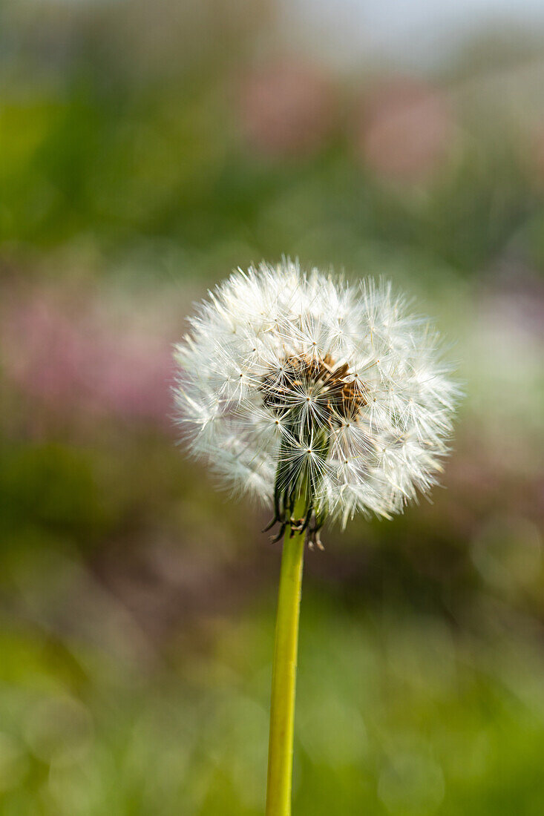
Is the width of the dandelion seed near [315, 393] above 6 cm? No
